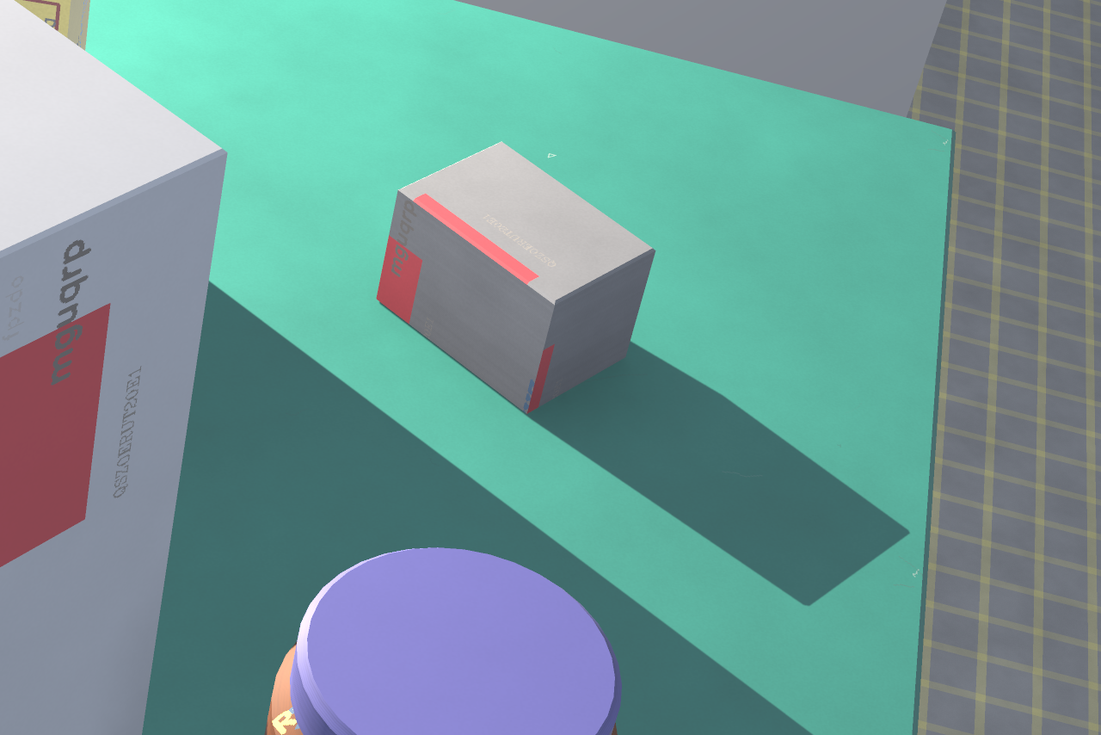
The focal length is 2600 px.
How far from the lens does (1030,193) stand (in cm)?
246.2

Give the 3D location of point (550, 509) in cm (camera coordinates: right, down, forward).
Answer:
(0.0, 4.1, 75.0)

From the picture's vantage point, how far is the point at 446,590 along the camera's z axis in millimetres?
582

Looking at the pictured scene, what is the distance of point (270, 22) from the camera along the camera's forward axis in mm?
914

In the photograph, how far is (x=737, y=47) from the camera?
1207 millimetres

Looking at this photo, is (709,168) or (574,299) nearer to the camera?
(574,299)

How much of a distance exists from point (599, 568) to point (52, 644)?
0.761 feet

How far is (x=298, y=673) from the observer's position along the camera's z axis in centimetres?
55.9

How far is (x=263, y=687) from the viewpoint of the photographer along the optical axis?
677mm

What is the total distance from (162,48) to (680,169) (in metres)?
0.18

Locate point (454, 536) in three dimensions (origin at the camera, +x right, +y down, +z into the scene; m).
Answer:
(-0.027, 0.048, 0.734)

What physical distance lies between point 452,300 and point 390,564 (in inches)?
8.18

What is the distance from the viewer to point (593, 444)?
0.78m

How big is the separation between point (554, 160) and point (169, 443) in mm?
376

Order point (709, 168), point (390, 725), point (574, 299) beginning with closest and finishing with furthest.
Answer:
point (390, 725), point (574, 299), point (709, 168)

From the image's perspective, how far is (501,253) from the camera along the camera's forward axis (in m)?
0.77

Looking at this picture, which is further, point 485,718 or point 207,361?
point 207,361

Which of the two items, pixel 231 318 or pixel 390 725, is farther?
pixel 231 318

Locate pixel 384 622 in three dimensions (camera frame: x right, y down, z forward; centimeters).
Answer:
(-3.6, 5.6, 57.1)

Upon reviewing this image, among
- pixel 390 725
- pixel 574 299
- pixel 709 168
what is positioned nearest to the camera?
pixel 390 725

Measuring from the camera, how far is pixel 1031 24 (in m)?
2.71

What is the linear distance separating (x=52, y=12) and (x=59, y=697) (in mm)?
232

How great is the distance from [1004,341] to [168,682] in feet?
5.51
